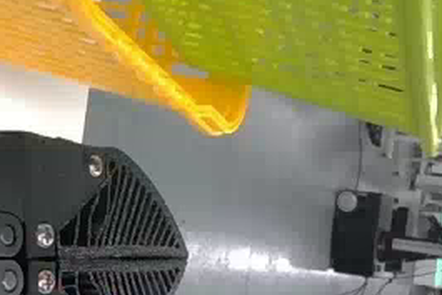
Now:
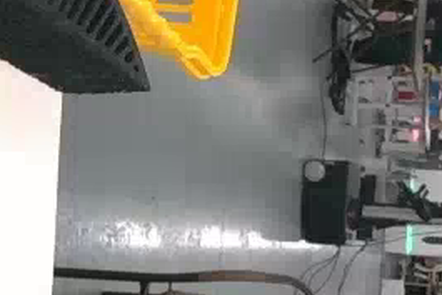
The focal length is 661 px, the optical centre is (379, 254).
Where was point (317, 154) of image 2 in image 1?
[351, 184]
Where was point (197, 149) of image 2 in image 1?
[231, 175]
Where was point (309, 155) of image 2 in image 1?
[342, 186]
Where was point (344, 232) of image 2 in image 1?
[372, 264]
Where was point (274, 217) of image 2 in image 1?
[303, 246]
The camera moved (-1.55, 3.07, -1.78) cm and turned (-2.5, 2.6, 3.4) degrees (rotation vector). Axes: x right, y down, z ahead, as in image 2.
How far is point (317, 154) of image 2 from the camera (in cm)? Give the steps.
In image 1: (351, 184)
Lens distortion: small
Corrected for the turn = (351, 184) rotated by (2.5, -2.6, -3.4) degrees = (316, 157)
Parallax in y = 157 − 154 = 3 px, too small to triangulate
Depth ≈ 495.5 cm
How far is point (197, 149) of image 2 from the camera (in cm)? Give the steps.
In image 1: (231, 175)
Lens distortion: small
Corrected for the turn = (231, 175) rotated by (2.5, -2.6, -3.4) degrees = (193, 155)
Parallax in y = 155 − 149 = 6 px, too small to triangulate
Depth ≈ 272.2 cm
